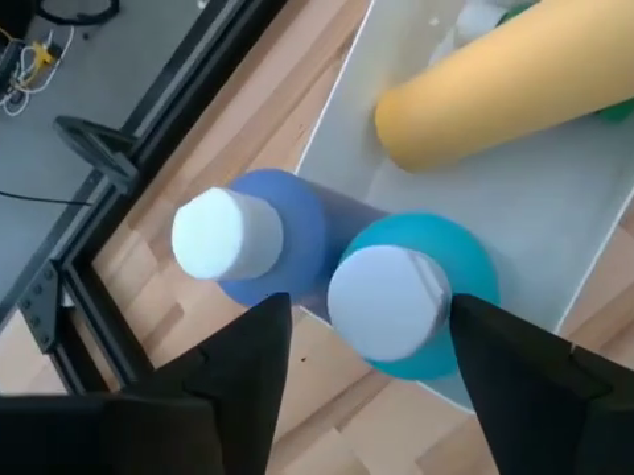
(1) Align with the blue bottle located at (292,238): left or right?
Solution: For the blue bottle located at (292,238), it's left.
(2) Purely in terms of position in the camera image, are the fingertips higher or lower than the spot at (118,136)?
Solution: The fingertips are lower in the camera image.
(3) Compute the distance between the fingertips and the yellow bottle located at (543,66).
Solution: Approximately 5.2 inches.
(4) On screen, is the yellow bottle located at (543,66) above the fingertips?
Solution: Yes.
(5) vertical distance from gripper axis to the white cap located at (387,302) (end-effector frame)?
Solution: Nudge it 0.3 inches up.
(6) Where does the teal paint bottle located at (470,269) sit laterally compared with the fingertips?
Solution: Best guess: 1.0 inches to the right.
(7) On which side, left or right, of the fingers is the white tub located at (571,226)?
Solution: The white tub located at (571,226)? right.
